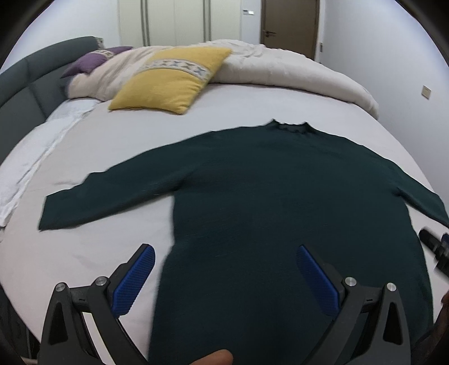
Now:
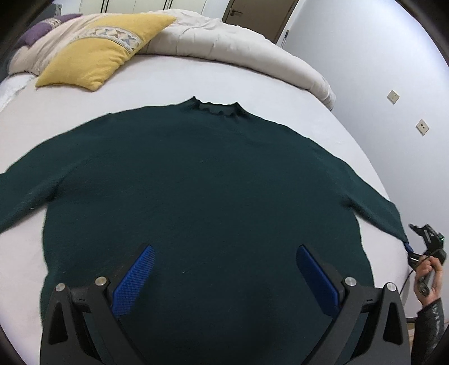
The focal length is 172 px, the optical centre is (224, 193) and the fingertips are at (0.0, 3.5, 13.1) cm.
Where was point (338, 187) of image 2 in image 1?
[389, 182]
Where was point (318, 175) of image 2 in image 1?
[373, 173]
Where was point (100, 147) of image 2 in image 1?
[215, 155]
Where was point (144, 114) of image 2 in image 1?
[241, 133]
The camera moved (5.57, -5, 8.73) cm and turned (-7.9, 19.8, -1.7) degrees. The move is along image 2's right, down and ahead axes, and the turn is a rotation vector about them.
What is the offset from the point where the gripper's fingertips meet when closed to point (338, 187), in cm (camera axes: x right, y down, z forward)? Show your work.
In image 1: (389, 182)
Lens distortion: too large to triangulate
Depth by eye ≈ 27.8 cm
Right of the camera ≈ 22.0 cm
Down from the camera ≈ -1.1 cm
Offset = (right, down, depth) - fingertips = (22.0, -1.1, 27.8) - (0.0, 3.5, 13.1) = (22.0, -4.6, 14.7) cm
Between the fingers? no
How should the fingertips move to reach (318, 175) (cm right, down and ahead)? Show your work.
In image 1: (373, 173)
Lens distortion: too large to triangulate
Depth by eye ≈ 27.6 cm
Right of the camera ≈ 16.9 cm
Down from the camera ≈ -3.2 cm
Offset = (right, down, depth) - fingertips = (16.9, -3.2, 27.6) - (0.0, 3.5, 13.1) = (16.9, -6.7, 14.5) cm
Between the fingers? no
